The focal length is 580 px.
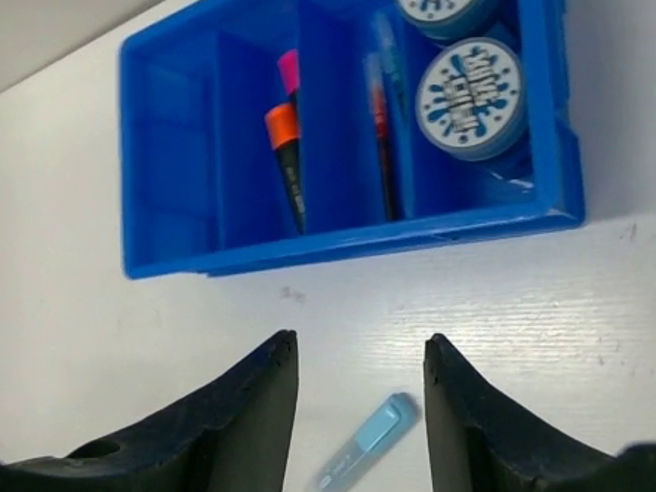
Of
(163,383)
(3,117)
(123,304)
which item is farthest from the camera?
(3,117)

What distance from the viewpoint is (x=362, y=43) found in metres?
0.45

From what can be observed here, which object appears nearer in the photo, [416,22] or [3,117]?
[416,22]

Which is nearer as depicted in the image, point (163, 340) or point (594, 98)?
point (594, 98)

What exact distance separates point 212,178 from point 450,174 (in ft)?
0.82

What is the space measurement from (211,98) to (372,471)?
1.173ft

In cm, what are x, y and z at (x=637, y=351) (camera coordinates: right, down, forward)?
(17.8, 6.1, 31.7)

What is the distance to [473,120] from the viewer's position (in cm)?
31.1

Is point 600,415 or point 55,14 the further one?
point 55,14

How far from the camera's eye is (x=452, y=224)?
0.30m

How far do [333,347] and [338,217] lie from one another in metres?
0.10

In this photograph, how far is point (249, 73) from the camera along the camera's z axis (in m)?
0.49

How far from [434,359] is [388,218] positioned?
294 millimetres

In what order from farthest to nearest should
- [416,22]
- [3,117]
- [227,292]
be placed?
[3,117]
[227,292]
[416,22]

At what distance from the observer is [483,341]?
1.229 feet

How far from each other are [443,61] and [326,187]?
12.6 cm

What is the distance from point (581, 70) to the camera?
0.35 m

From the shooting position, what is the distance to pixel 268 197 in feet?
1.58

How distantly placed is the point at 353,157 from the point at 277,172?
0.08m

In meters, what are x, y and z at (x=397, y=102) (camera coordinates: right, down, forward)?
(0.051, -0.103, 0.421)

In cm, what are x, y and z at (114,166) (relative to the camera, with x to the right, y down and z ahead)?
(-22.6, -8.4, 64.6)

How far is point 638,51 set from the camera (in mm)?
329

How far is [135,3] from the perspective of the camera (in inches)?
24.58
